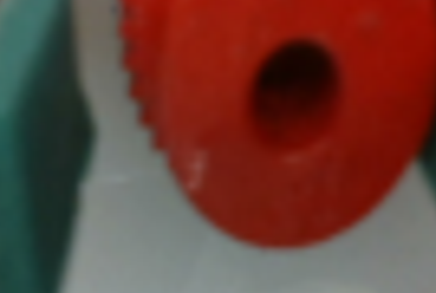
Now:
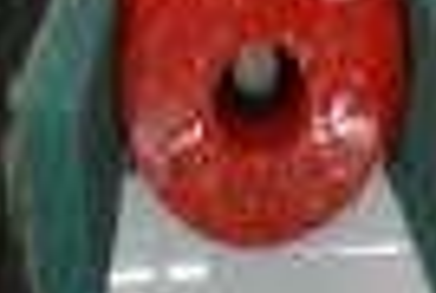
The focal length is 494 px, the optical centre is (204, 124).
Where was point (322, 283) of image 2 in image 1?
out of view
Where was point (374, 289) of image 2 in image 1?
out of view
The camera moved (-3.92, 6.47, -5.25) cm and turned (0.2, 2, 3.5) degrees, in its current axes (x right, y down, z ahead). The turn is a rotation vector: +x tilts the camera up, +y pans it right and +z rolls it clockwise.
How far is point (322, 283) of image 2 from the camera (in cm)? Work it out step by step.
In image 1: out of view, so can't triangulate
Depth by eye: about 31.8 cm
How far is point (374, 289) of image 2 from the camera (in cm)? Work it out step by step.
In image 1: out of view, so can't triangulate
Depth by eye: about 32.5 cm
